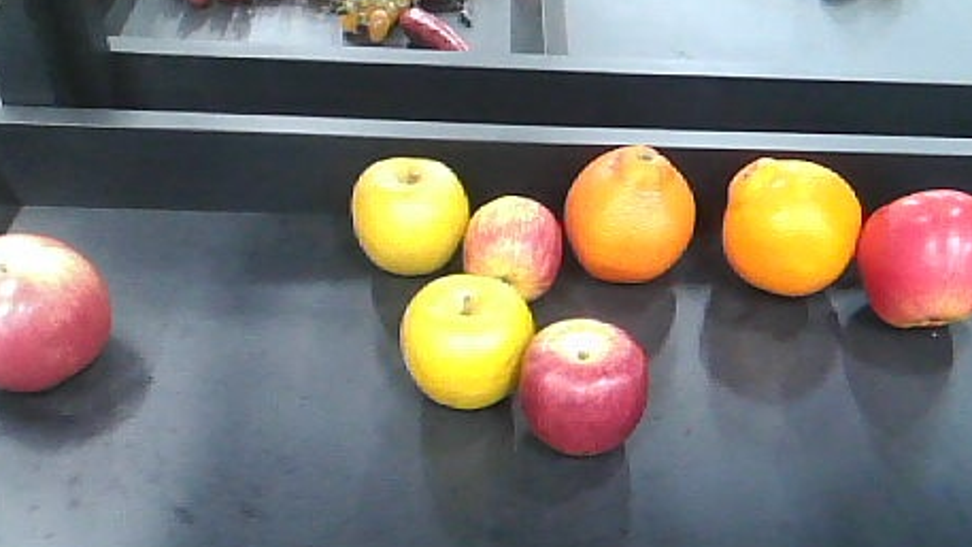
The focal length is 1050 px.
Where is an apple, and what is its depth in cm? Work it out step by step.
Location: (20, 301)
Endpoints: (22, 235), (22, 390)
Apparent span = 390 − 235 = 155 px
Physical span ≈ 9.0 cm
Distance = focal length × physical span / apparent span = 1050 × 9.0 / 155 = 61.0 cm
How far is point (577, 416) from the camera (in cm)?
59.7
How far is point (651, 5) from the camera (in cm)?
106.2
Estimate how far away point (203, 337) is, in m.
0.689
